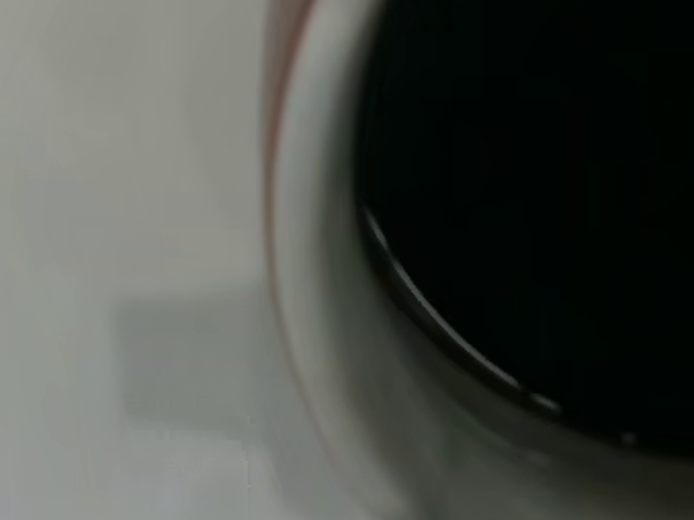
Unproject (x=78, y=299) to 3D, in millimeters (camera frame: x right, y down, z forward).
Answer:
(-45, 7, 206)

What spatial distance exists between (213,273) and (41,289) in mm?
30

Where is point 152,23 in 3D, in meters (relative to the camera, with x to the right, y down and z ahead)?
(-0.029, -0.035, 0.188)

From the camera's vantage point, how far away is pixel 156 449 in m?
0.215

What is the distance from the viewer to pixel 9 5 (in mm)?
189

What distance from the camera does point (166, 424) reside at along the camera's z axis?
21.3 cm

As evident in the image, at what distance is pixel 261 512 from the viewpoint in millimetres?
218

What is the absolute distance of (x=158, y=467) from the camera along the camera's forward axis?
217mm

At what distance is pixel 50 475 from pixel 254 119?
0.253 feet

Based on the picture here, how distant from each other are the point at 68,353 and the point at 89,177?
32mm

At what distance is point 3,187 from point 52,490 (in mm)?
57

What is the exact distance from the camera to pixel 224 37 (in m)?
0.187

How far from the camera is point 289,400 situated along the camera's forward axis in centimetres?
21.0

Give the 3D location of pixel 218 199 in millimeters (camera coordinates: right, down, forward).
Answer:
(-20, -10, 197)

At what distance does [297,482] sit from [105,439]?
35 mm

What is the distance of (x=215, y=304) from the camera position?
0.204 meters

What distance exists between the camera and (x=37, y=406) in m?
0.215
